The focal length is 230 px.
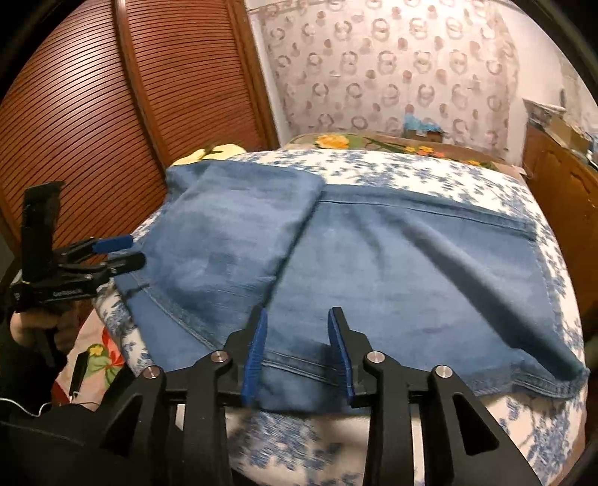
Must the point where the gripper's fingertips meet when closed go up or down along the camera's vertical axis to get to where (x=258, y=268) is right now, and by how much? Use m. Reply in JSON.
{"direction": "up", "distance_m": 0.026}

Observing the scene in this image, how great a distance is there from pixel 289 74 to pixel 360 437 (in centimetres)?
238.6

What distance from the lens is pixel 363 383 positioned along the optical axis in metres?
0.070

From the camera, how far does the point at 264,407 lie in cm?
13.1

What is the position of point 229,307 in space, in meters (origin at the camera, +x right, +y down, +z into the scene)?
(-0.054, 0.041, 0.176)

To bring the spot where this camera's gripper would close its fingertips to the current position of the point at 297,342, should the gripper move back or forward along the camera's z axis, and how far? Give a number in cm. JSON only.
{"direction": "forward", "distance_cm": 3.2}

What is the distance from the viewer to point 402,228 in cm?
22.5

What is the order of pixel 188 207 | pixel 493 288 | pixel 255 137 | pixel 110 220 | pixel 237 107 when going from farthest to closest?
pixel 255 137 → pixel 237 107 → pixel 110 220 → pixel 188 207 → pixel 493 288

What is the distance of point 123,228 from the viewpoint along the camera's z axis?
0.698m

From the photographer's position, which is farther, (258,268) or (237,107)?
(237,107)

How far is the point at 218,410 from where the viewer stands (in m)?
0.056

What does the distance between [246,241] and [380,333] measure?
142 millimetres

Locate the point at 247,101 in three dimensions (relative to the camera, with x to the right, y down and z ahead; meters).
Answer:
(-0.286, -0.884, 1.074)

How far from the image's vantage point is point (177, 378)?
0.070m

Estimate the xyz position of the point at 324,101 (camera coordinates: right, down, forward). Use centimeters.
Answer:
(25.3, -141.4, 173.9)

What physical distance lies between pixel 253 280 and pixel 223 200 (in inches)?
4.94

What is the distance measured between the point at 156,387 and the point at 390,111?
7.061 ft

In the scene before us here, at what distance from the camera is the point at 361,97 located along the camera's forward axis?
62.37 inches

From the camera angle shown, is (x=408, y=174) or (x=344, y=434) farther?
(x=408, y=174)

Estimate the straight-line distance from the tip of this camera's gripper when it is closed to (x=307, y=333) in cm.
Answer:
4.3

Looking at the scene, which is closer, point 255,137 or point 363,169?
point 363,169

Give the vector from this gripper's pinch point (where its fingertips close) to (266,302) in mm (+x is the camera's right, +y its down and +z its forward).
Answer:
(-27, 3, 62)

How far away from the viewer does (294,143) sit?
1.293 m

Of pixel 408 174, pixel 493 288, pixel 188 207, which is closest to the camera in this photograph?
pixel 493 288

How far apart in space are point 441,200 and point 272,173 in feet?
0.706

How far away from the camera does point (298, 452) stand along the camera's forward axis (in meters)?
0.106

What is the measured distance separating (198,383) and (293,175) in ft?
0.834
